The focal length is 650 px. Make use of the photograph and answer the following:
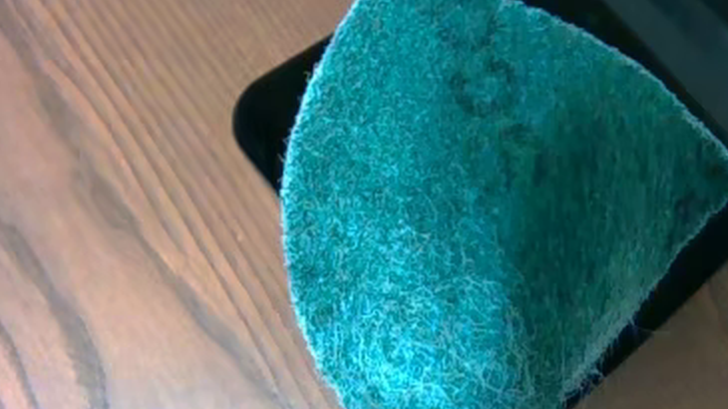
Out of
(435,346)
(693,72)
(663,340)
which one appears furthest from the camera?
(693,72)

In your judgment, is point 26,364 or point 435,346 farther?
point 26,364

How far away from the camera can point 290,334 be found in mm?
288

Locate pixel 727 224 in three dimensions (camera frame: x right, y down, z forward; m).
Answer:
(0.177, 0.009, 0.292)

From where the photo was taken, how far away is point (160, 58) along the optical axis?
33.9 cm

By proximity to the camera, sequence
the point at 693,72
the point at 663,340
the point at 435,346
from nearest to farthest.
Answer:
the point at 435,346
the point at 663,340
the point at 693,72

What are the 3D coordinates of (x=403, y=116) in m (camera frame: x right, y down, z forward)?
(0.005, -0.010, 0.073)

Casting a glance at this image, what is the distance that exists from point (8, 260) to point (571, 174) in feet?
0.958

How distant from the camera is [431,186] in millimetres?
70

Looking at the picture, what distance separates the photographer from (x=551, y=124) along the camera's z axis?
2.85 inches

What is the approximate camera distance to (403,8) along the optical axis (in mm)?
76

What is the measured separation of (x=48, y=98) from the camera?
332 millimetres

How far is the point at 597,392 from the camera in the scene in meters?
0.274

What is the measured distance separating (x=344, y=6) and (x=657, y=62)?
0.171 meters

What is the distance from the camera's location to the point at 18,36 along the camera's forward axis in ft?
1.132

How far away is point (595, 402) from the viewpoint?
0.894 feet

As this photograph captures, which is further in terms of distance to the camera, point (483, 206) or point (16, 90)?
point (16, 90)

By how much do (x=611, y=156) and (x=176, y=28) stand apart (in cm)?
30.9

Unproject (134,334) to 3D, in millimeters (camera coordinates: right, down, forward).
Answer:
(-95, 55, 290)

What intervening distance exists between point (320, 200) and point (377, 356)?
0.059 feet

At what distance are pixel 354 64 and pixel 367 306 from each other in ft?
0.090

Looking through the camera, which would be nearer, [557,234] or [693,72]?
[557,234]

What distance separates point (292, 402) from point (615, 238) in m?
0.228
